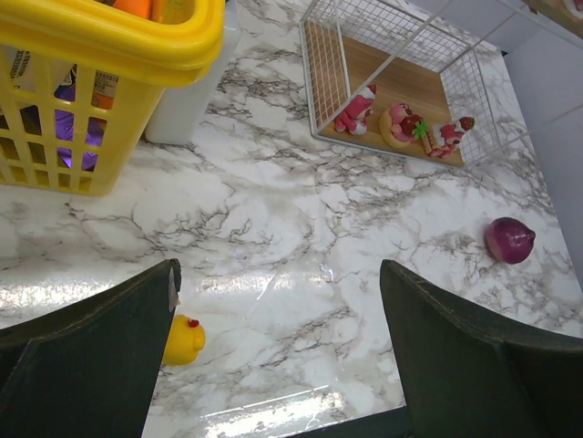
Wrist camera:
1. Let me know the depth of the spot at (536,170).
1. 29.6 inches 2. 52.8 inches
1
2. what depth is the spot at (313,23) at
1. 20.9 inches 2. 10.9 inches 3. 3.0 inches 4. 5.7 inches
1
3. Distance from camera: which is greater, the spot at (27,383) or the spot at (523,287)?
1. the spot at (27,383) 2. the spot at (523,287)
2
